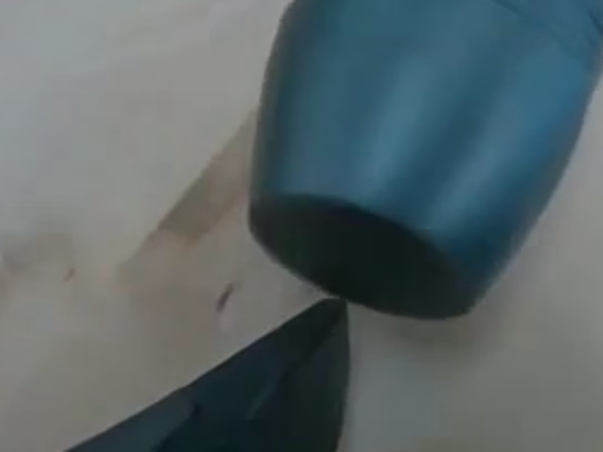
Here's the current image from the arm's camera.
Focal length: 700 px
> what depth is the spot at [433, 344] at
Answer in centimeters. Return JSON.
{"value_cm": 11.2}
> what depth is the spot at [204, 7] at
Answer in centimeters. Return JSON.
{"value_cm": 14.1}
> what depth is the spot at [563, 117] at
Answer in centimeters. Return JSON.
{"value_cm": 9.1}
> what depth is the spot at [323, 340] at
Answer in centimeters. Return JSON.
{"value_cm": 9.0}
